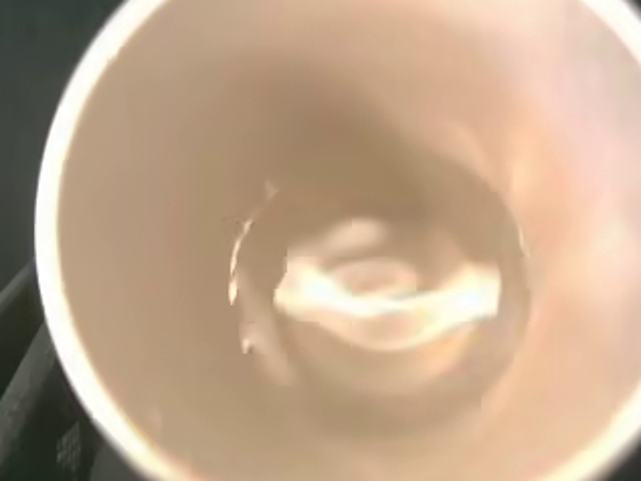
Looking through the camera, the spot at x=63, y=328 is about 3.0 inches away.
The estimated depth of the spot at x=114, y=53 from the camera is 3.2 inches.
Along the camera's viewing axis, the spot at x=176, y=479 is 2.8 inches out.
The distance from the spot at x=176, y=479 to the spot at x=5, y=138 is 6.3 inches.
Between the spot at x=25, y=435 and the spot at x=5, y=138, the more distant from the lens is the spot at x=5, y=138.
